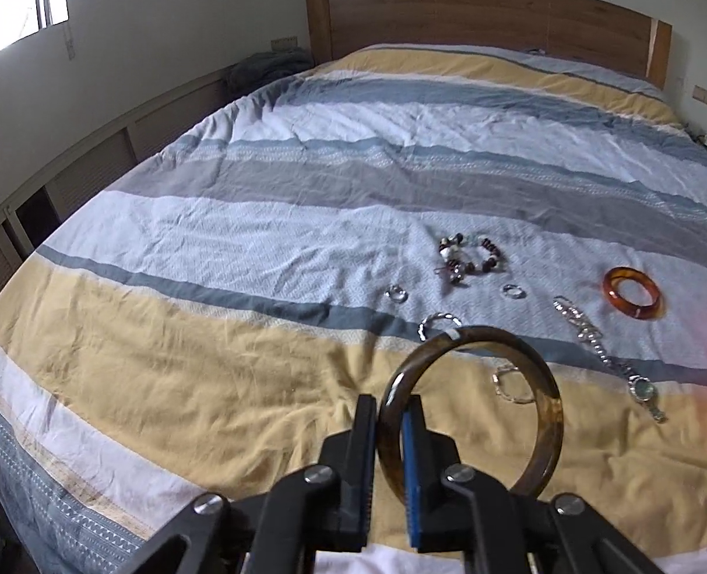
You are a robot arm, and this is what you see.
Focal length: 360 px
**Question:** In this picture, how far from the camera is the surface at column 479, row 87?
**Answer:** Its depth is about 101.2 centimetres.

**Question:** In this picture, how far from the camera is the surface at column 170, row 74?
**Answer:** Its depth is about 130.6 centimetres.

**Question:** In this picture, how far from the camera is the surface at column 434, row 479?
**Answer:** Its depth is about 7.4 centimetres.

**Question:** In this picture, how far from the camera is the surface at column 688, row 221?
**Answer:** Its depth is about 40.5 centimetres.

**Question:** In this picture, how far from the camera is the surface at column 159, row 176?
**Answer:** Its depth is about 64.9 centimetres.

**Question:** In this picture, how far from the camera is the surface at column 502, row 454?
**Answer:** Its depth is about 21.3 centimetres.

